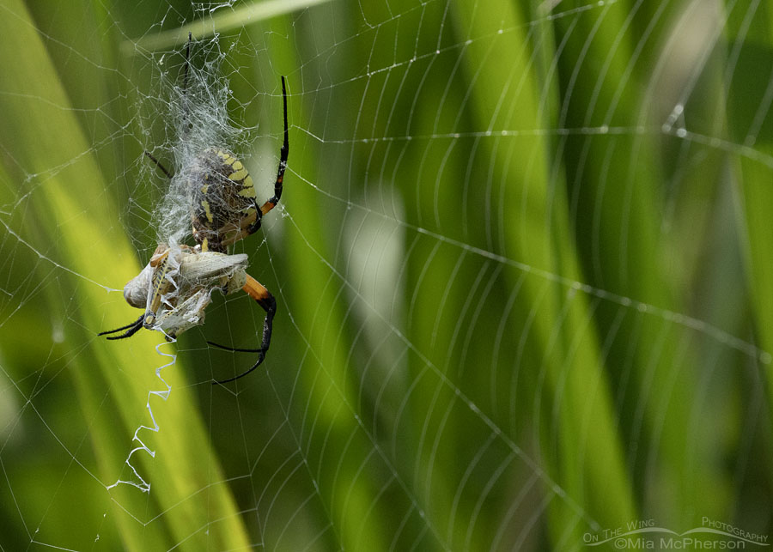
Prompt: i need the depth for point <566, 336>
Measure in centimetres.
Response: Approx. 12.3 cm.

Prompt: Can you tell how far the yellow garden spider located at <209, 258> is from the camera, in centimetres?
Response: Approx. 12.7 cm.

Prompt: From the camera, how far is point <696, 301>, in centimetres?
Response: Approx. 11.5 cm.

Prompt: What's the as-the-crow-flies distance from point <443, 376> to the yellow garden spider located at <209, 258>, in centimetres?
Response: Approx. 4.2 cm.

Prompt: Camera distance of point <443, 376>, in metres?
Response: Approx. 0.137 m.

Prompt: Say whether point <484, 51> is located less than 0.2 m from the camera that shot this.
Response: Yes.

